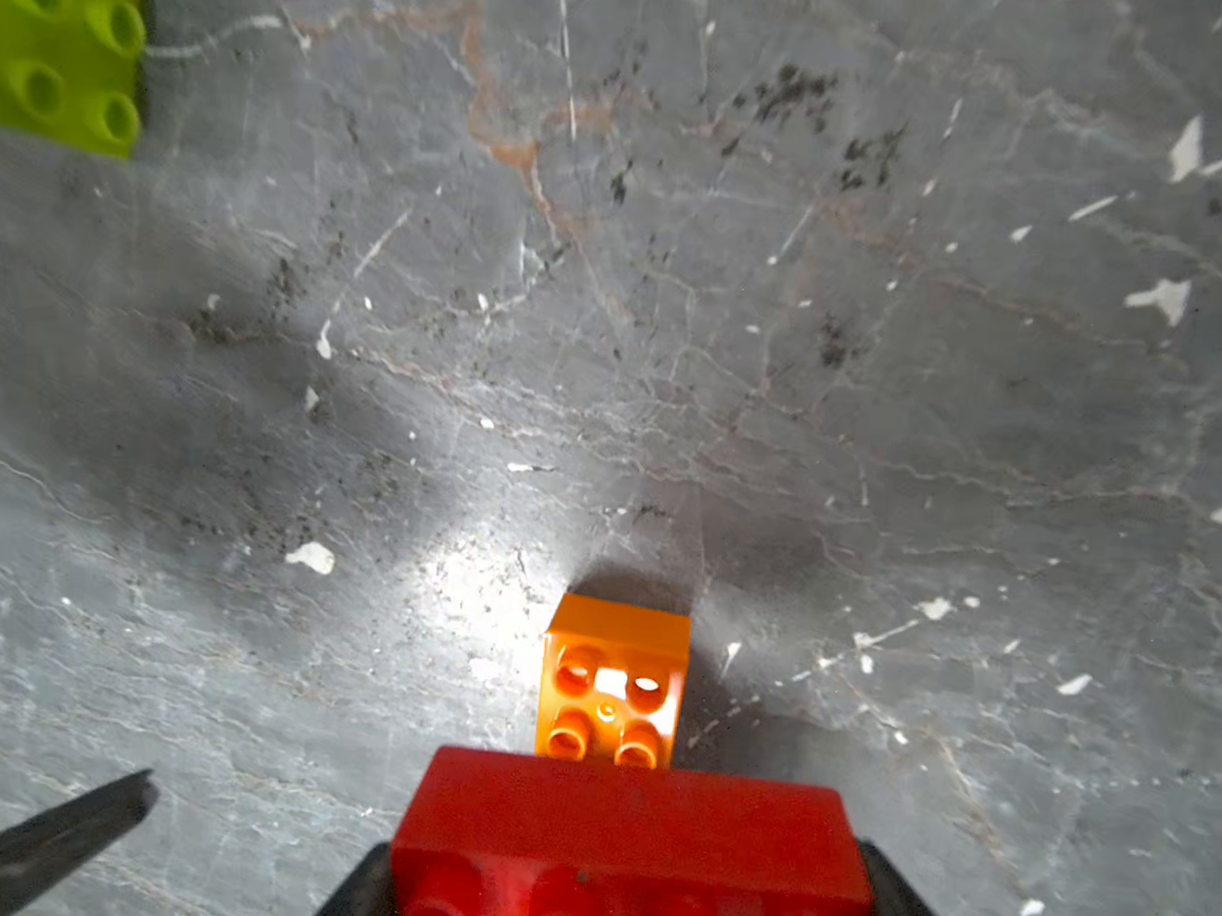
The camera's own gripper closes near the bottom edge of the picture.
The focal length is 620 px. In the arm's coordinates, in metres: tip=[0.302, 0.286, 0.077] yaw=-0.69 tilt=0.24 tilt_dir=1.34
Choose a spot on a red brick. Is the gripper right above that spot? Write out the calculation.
Red brick: at (627, 815)
Going straight down, the gripper lands at: (635, 873)
Offset right in the picture ≈ -0.001 m
Offset up in the picture ≈ 0.012 m
Picture right, in the arm's axes = (cos(yaw), sin(yaw)) = (cos(-0.69), sin(-0.69)) = (0.771, -0.637)
Picture up, in the arm's axes = (-sin(yaw), cos(yaw)) = (0.637, 0.771)
Move = offset right × picture right + offset up × picture up = -0.001 × (0.771, -0.637) + 0.012 × (0.637, 0.771) = (0.007, 0.010) m
Target = tip + move = (0.302, 0.286) + (0.007, 0.010) = (0.309, 0.296) m
Length of the move = √(0.007² + 0.010²) = 0.012 m
Lined up (within 0.02 m)? 0.012 < 0.02, so yes
